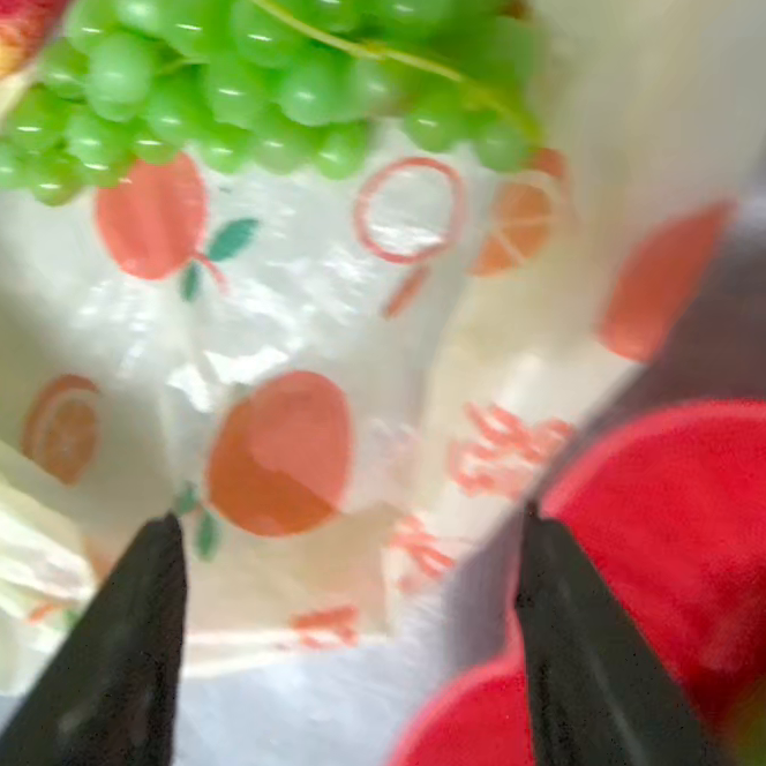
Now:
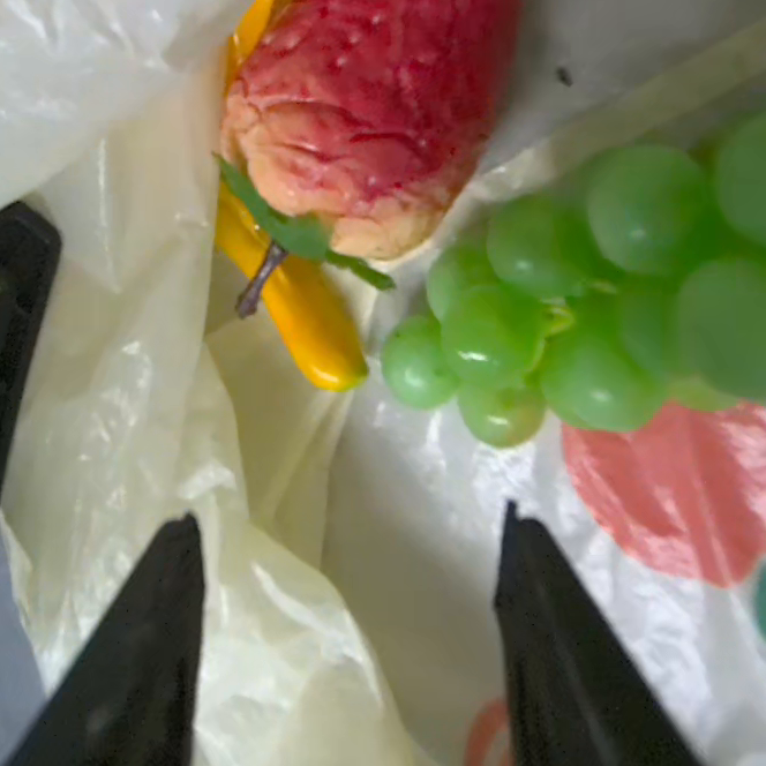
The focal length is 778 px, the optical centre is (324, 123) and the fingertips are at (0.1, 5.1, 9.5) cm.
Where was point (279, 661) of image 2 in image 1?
out of view
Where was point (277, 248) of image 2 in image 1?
out of view
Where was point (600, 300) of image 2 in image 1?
[80, 82]
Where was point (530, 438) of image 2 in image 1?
[72, 203]
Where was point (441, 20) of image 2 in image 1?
out of view
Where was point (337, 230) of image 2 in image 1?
out of view
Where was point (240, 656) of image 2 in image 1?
out of view
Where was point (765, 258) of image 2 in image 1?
[127, 32]
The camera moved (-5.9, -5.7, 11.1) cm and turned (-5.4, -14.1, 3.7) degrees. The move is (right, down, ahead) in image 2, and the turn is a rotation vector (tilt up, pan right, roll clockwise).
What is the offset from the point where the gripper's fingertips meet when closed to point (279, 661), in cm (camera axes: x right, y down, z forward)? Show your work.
Match in image 1: out of view, so can't triangulate
Estimated depth ~ 15.0 cm
Right of the camera ~ -0.9 cm
Down from the camera ~ 9.7 cm
From the fingertips = (right, down, depth) - fingertips = (-0.9, 9.7, 15.0) - (0.1, 5.1, 9.5) = (-1.0, 4.6, 5.5) cm
Is that point where the fingertips would close? no
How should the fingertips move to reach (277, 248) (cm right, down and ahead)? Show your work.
Match in image 1: out of view, so can't triangulate
Estimated depth ~ 17.1 cm
Right of the camera ~ -1.0 cm
Down from the camera ~ 2.6 cm
From the fingertips = (right, down, depth) - fingertips = (-1.0, 2.6, 17.1) - (0.1, 5.1, 9.5) = (-1.1, -2.5, 7.6) cm
Is that point where the fingertips would close? no
